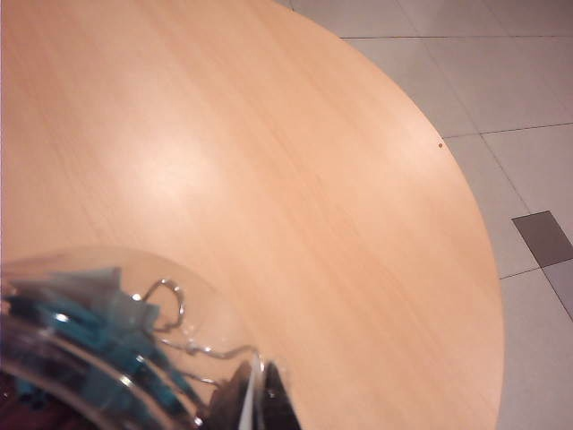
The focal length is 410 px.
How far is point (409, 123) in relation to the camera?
0.57 meters

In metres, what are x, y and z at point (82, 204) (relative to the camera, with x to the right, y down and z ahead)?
(-0.205, -0.009, 0.402)

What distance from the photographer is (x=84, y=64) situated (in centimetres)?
48.8

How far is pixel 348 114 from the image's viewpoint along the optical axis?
1.804 feet

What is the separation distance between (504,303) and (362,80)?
111.6 centimetres

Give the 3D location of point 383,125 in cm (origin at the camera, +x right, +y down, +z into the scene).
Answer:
(12.5, -11.9, 55.4)

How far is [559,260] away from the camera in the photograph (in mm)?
1525

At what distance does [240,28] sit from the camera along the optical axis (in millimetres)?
583

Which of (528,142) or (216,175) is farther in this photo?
(528,142)

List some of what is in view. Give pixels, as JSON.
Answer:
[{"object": "jar", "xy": [108, 350]}]

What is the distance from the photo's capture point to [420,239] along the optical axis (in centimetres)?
47.6

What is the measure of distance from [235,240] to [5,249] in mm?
206

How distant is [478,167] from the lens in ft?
5.61

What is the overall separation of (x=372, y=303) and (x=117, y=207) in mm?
276

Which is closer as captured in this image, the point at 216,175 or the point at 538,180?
the point at 216,175

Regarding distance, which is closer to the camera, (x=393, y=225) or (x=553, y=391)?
(x=393, y=225)

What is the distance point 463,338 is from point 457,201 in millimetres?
175

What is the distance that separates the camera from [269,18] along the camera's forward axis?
0.61 metres
